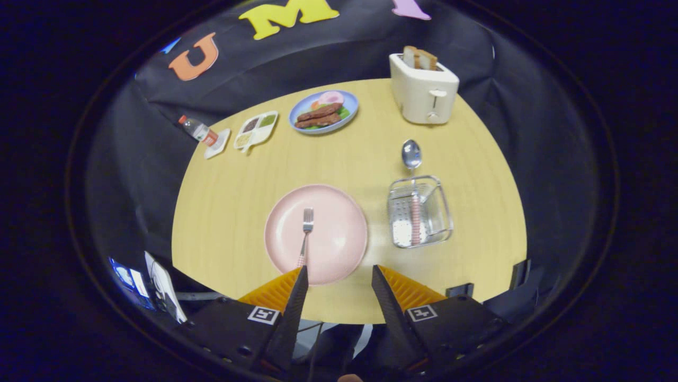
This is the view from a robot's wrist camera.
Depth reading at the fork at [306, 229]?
12.1 in

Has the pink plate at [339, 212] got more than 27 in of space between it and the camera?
no

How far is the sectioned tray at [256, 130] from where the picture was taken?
18.0 in

